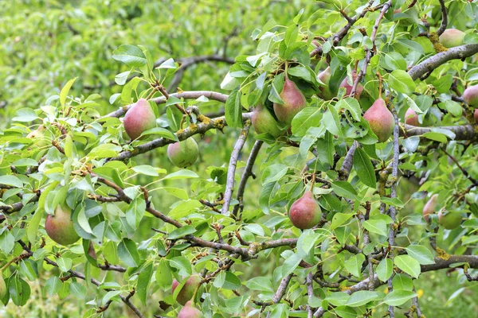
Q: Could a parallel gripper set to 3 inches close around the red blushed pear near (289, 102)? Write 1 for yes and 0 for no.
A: 1
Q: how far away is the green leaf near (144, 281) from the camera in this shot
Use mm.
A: Close to 1697 millimeters.
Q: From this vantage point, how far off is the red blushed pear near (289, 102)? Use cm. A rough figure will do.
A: About 169 centimeters.
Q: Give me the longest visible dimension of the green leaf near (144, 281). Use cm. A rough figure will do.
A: It's 7 centimeters long.
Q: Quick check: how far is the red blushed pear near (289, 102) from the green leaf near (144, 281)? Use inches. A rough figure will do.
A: The distance is about 17 inches.
